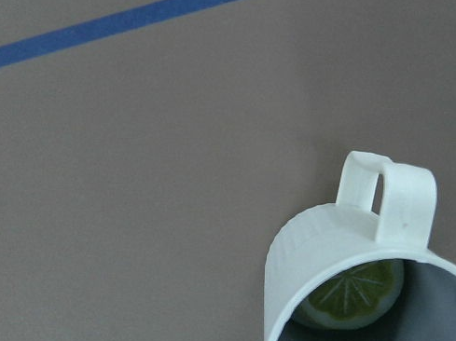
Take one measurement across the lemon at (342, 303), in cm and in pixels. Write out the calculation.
Physical size ~ 5.7 cm
Edges: (299, 322), (403, 277)
Size in pixels = sqrt((403 - 299)**2 + (322 - 277)**2) = 113 px
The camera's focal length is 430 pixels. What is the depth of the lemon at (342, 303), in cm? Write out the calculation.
Depth = focal length * physical size / size in pixels = 430 * 5.7 / 113 = 21.7 cm
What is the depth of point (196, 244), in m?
0.235
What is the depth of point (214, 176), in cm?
23.0
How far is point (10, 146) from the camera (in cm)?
22.6
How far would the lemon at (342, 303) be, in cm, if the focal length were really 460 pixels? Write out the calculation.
Depth = focal length * physical size / size in pixels = 460 * 5.7 / 113 = 23.2 cm
